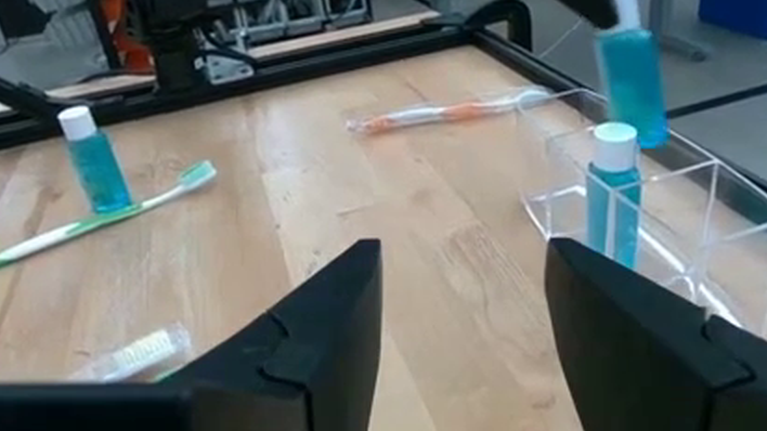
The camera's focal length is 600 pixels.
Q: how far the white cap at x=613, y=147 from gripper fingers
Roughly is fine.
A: 24 centimeters
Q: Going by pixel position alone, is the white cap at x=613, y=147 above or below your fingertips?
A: above
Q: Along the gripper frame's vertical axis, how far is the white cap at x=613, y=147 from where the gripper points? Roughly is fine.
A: down: 5 centimeters
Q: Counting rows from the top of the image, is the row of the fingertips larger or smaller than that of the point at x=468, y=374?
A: smaller
